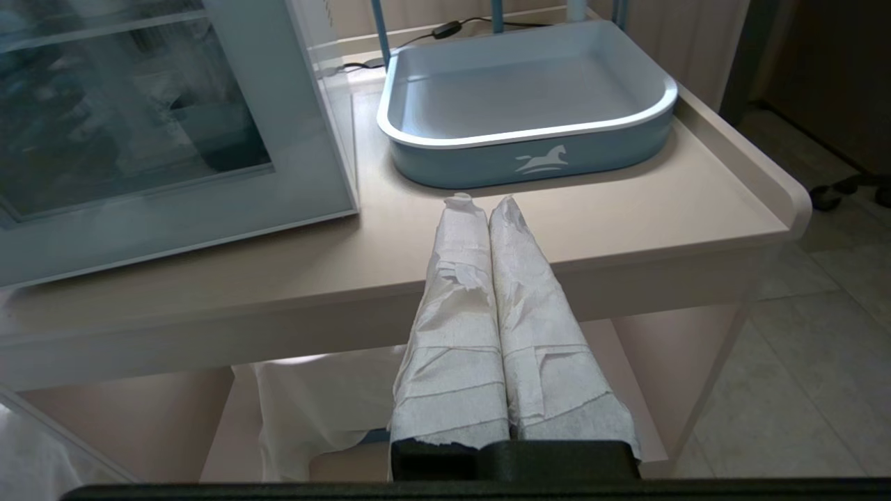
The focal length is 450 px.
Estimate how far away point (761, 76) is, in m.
2.17
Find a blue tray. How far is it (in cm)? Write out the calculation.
Position in the image: (529, 149)
Endpoints: (379, 126), (676, 84)
Apparent size = √((676 − 379)² + (126 − 84)²) = 300 px
Physical size ≈ 33.6 cm
Distance = focal length × physical size ÷ apparent size = 450 × 33.6 ÷ 300 = 50.4 cm
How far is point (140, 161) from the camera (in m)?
0.42
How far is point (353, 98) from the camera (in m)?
0.72
